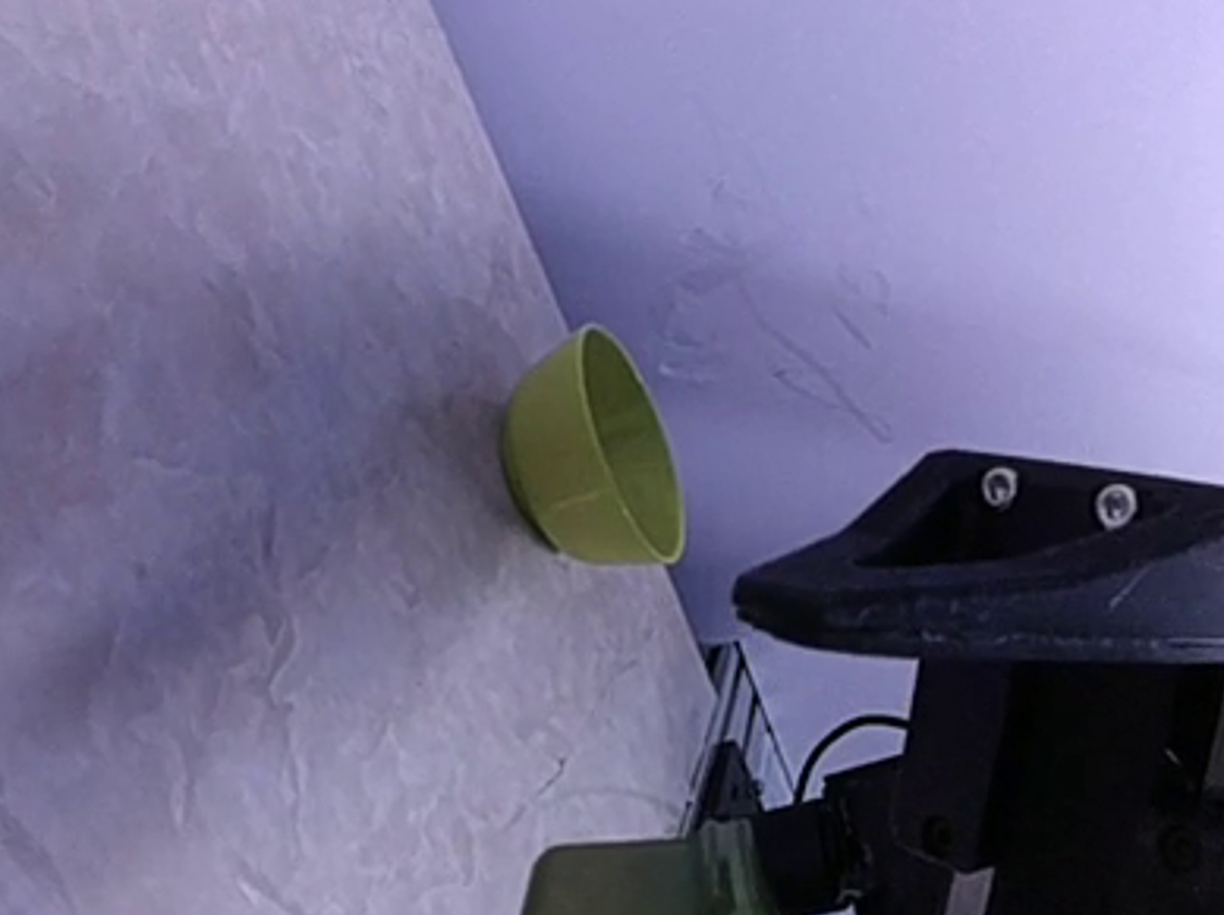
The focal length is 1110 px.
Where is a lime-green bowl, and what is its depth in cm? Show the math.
Position in the image: (589, 470)
Opposite edges: (553, 349), (617, 560)
Span in the image = √((617 - 553)² + (560 - 349)²) = 220 px
Actual span ≈ 9.5 cm
Distance from the camera = focal length · actual span / span in the image = 1110 · 9.5 / 220 = 47.9 cm
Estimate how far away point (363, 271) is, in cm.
40.8
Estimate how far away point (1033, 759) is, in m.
0.174
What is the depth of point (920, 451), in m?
0.697
